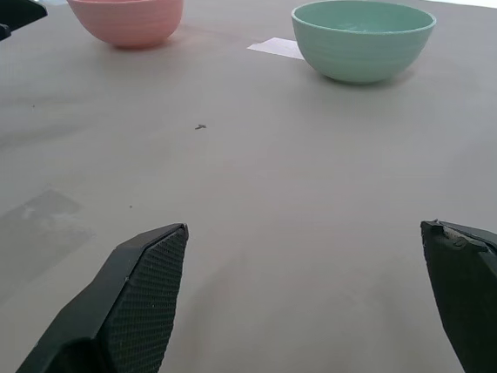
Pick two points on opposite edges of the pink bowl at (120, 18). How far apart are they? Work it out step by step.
Physical size ≈ 11.0 cm
Opposite edges: (77, 18), (181, 18)
Size in pixels = 181 - 77 = 104 px
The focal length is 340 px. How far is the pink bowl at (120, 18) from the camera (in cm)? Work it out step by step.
Distance from the camera = focal length * physical size / size in pixels = 340 * 11.0 / 104 = 36.0 cm
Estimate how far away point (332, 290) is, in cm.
14.2
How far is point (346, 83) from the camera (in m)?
0.315
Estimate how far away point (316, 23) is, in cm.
34.3
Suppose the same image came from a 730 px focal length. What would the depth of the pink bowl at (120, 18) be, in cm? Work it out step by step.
Distance from the camera = focal length * physical size / size in pixels = 730 * 11.0 / 104 = 77.2 cm
